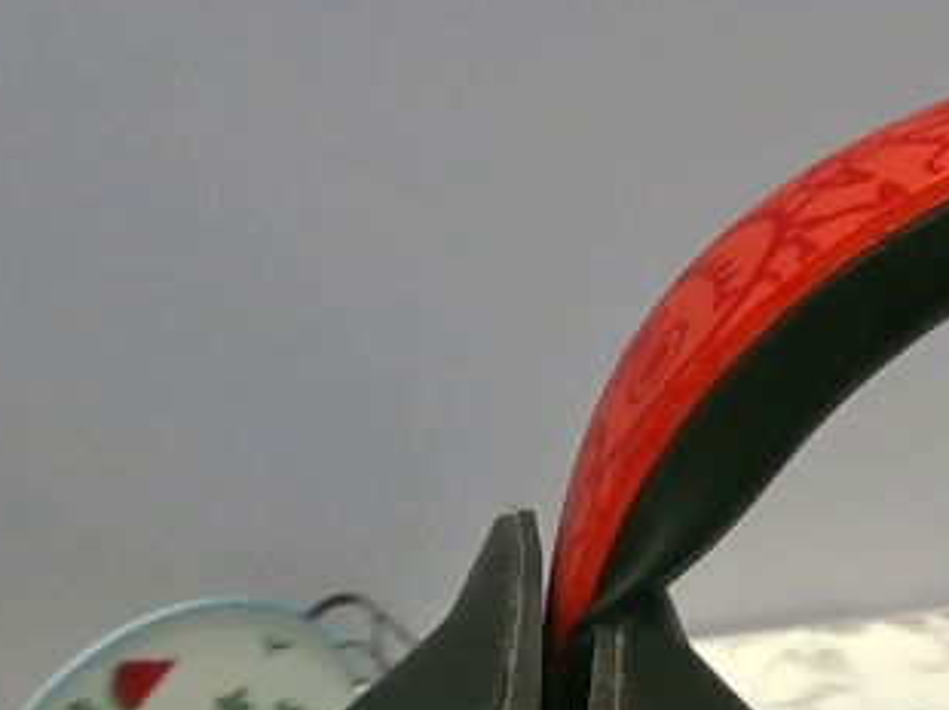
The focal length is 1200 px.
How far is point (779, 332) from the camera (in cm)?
10.7
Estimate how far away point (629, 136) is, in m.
0.559
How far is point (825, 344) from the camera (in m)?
0.108
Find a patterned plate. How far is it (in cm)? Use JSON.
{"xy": [206, 687], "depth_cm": 63.1}
